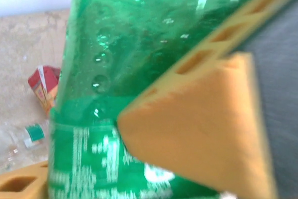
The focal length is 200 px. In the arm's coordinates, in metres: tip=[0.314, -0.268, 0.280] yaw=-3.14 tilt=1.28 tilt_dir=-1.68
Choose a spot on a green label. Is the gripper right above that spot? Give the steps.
Green label: at (35, 132)
Going straight down, the gripper lands at: (153, 161)
Offset right in the image ≈ -0.112 m
Offset up in the image ≈ 0.122 m
Image right, in the arm's axes = (cos(yaw), sin(yaw)) = (cos(-3.14), sin(-3.14)) = (-1.000, -0.002)
Image up, in the arm's axes = (-sin(yaw), cos(yaw)) = (0.002, -1.000)
Move = offset right * image right + offset up * image up = -0.112 * (-1.000, -0.002) + 0.122 * (0.002, -1.000) = (0.112, -0.122) m
New position = tip + move = (0.314, -0.268) + (0.112, -0.122) = (0.426, -0.390) m
Length of the move = sqrt(0.112^2 + (-0.122)^2) = 0.166 m
Lined up (within 0.02 m)? 0.166 >= 0.02, so no
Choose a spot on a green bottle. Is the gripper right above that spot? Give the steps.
Green bottle: at (129, 47)
Going straight down, the gripper lands at: (153, 161)
Offset right in the image ≈ -0.027 m
Offset up in the image ≈ 0.018 m
Image right, in the arm's axes = (cos(yaw), sin(yaw)) = (cos(-3.14), sin(-3.14)) = (-1.000, -0.002)
Image up, in the arm's axes = (-sin(yaw), cos(yaw)) = (0.002, -1.000)
Move = offset right * image right + offset up * image up = -0.027 * (-1.000, -0.002) + 0.018 * (0.002, -1.000) = (0.027, -0.018) m
New position = tip + move = (0.314, -0.268) + (0.027, -0.018) = (0.341, -0.286) m
Length of the move = sqrt(0.027^2 + (-0.018)^2) = 0.032 m
Lined up (within 0.02 m)? 0.032 >= 0.02, so no
